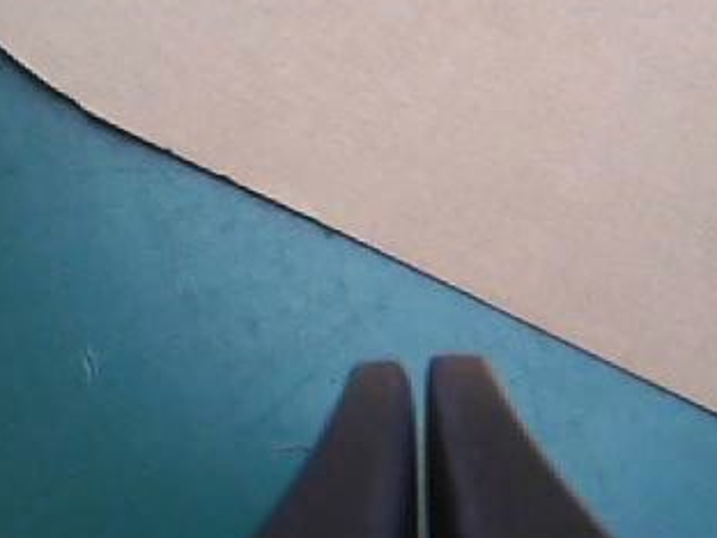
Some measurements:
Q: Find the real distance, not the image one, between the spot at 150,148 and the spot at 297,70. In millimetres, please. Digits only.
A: 41
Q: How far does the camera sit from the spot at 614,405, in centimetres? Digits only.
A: 27.7
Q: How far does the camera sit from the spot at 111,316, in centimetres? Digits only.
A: 27.3
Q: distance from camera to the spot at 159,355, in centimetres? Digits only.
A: 27.3
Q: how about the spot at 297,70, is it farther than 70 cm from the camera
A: No.
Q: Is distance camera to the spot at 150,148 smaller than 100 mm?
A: No.
